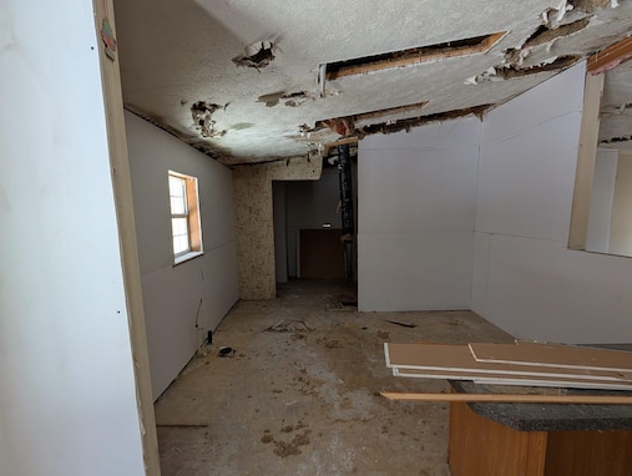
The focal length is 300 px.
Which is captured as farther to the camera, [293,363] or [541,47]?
[293,363]

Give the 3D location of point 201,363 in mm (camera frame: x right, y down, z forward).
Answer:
(-1157, 1266, 2834)

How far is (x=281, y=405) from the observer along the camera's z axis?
2.15 metres

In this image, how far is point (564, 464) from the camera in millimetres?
1502

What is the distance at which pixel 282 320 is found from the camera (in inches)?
158

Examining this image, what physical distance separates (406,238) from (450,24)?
2905 millimetres

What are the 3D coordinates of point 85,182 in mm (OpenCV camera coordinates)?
(-675, -158, 843)

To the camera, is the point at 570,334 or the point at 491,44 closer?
the point at 491,44

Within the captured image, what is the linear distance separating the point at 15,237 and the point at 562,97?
3.74 metres

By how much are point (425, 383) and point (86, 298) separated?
2.55 metres

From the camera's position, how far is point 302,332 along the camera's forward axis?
363 centimetres

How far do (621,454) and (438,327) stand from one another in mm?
2219

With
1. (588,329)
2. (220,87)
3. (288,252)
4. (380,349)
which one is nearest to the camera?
(220,87)

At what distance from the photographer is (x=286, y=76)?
1.85 m

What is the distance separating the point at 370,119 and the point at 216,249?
2458mm

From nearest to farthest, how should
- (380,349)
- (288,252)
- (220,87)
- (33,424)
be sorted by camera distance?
1. (33,424)
2. (220,87)
3. (380,349)
4. (288,252)

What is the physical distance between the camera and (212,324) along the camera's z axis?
356 centimetres

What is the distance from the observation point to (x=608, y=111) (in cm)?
313

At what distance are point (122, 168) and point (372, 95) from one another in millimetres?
2046

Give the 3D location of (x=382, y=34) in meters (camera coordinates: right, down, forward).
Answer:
(0.33, -1.03, 1.59)

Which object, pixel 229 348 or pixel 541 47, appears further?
pixel 229 348

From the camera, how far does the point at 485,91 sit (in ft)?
9.82

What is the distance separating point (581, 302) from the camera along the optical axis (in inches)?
98.1
